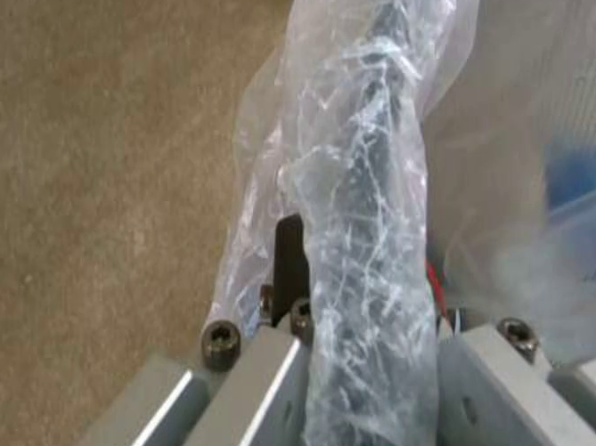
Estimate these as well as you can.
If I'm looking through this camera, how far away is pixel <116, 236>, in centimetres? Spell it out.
fifty-one centimetres
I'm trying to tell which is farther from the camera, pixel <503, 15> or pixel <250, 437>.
pixel <503, 15>
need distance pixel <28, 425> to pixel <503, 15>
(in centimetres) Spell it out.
forty-eight centimetres
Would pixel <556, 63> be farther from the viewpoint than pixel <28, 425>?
no
